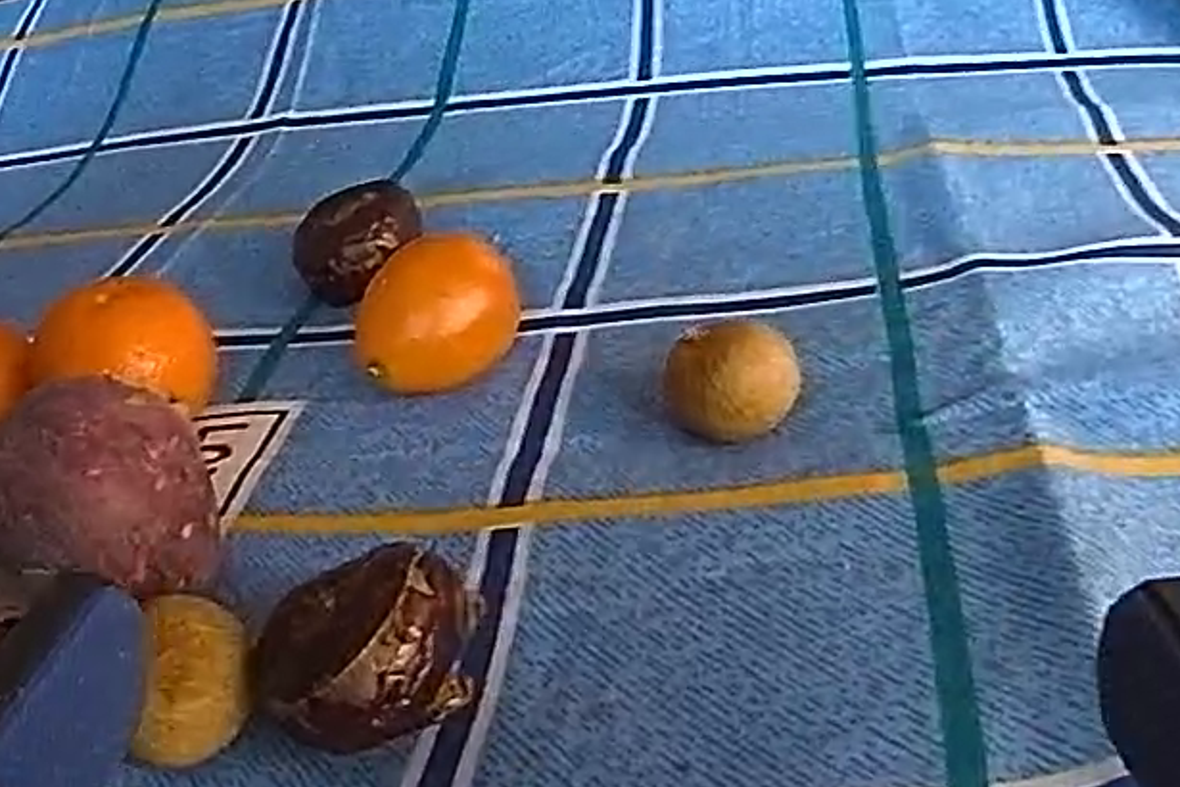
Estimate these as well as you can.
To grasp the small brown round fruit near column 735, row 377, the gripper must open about 2.8 cm.
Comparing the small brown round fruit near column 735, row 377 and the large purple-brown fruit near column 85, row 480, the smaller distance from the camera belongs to the large purple-brown fruit.
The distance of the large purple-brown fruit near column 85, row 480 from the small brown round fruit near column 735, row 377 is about 12.3 cm.
